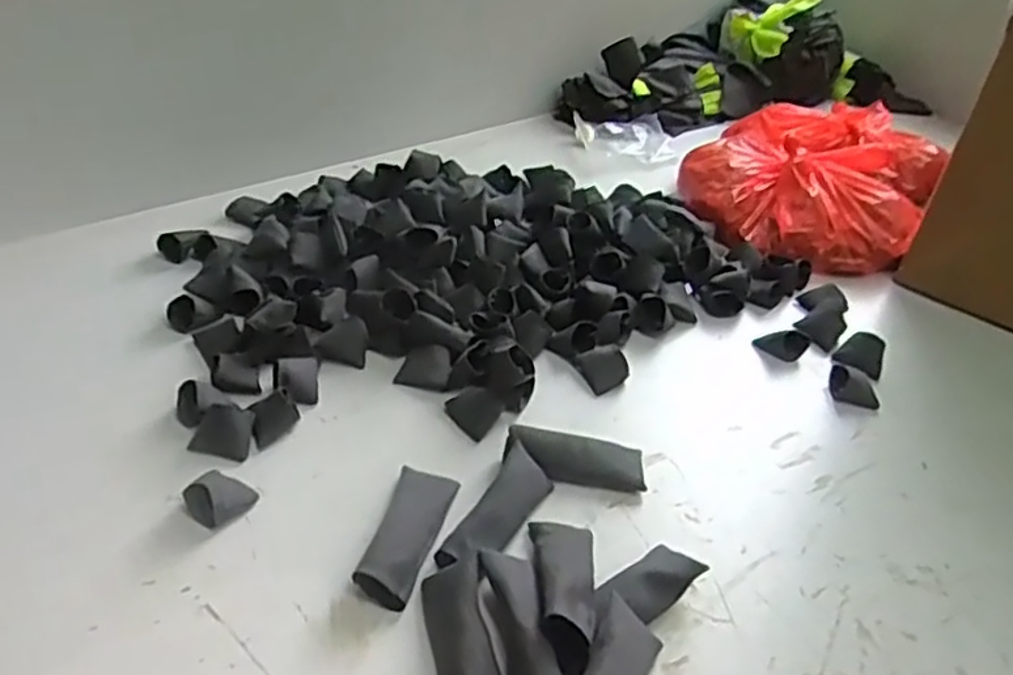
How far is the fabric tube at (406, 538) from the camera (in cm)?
52.0
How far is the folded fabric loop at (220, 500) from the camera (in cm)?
53.3
